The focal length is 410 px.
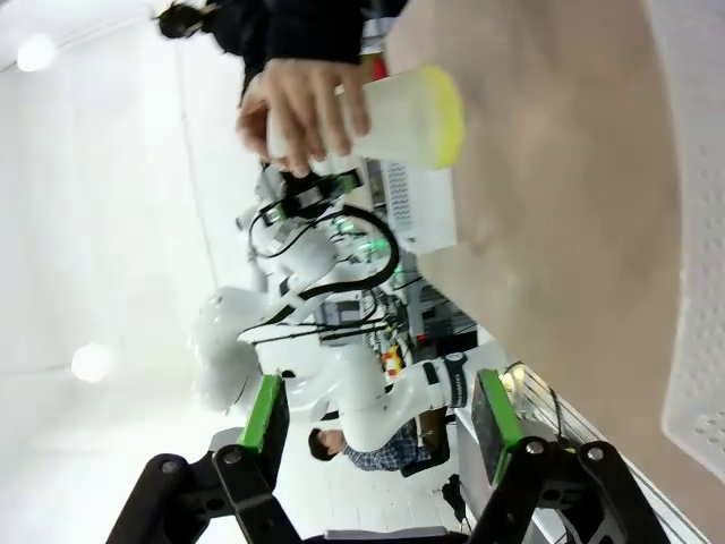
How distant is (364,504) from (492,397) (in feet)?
10.362

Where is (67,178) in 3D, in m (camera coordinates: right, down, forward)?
(-3.581, -1.182, 3.887)

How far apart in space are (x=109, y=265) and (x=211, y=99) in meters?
2.314

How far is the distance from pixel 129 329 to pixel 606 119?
5.325m

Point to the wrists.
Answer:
(261, 111)

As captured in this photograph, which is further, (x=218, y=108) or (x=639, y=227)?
(x=218, y=108)

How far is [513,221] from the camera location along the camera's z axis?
48.7cm

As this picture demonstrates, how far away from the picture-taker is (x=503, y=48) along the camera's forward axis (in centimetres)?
40.0

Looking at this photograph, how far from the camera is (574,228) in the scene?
362 millimetres

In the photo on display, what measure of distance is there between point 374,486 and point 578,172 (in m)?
3.174

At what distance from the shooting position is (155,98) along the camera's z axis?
392.4cm

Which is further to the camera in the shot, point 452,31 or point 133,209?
point 133,209

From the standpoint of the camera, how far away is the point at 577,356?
39.0 cm

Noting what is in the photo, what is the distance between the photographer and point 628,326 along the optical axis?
0.989 feet

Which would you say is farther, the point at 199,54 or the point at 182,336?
the point at 182,336

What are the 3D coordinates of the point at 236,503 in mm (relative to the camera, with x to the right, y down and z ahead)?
(-30, 53, 81)

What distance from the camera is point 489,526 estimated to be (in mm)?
75

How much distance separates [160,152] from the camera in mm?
4100
